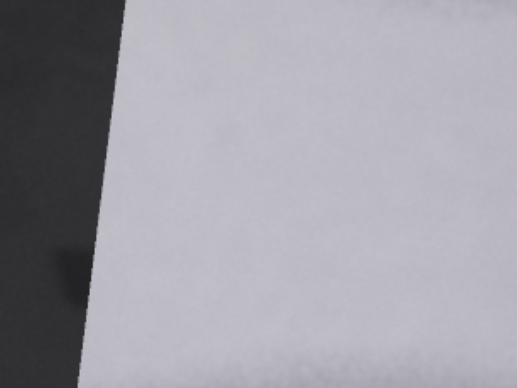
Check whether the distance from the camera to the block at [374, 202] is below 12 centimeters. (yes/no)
yes
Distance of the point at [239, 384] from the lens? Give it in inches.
2.8 inches
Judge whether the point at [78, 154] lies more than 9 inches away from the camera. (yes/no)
no
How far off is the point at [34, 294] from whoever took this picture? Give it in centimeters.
10.5 centimeters
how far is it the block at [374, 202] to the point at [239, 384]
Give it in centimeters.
2.3 centimeters
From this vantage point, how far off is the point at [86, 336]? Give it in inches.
2.7 inches
